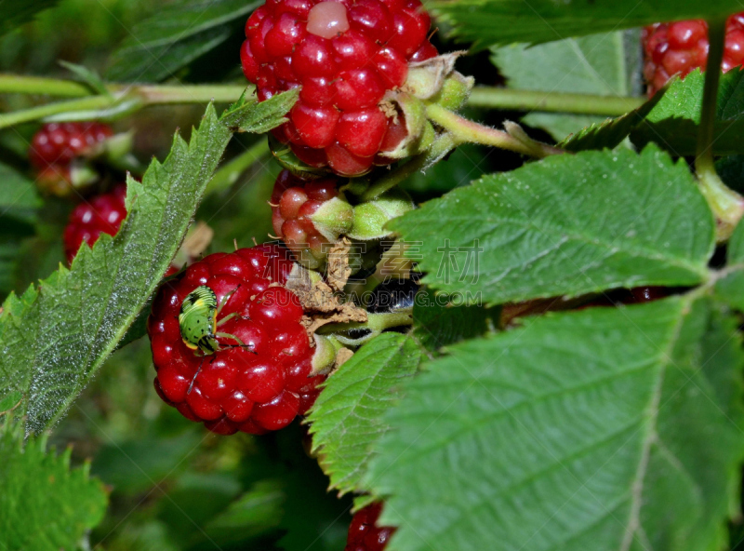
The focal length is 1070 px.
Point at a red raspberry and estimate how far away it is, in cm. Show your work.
Pixel: (233, 368)
Opposite edges: (233, 252), (243, 431)
Size in pixels = sqrt((243 - 233)**2 + (431 - 252)**2) = 179 px
Physical size ~ 1.9 cm
Depth = focal length * physical size / size in pixels = 1070 * 1.9 / 179 = 11.4 cm
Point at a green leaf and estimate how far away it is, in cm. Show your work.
Pixel: (565, 230)
Opposite edges: (395, 230), (710, 213)
Size in pixels = sqrt((710 - 395)**2 + (230 - 213)**2) = 315 px
Physical size ~ 2.8 cm
Depth = focal length * physical size / size in pixels = 1070 * 2.8 / 315 = 9.5 cm
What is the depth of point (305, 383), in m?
0.114
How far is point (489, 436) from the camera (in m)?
0.087
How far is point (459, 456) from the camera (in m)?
0.087
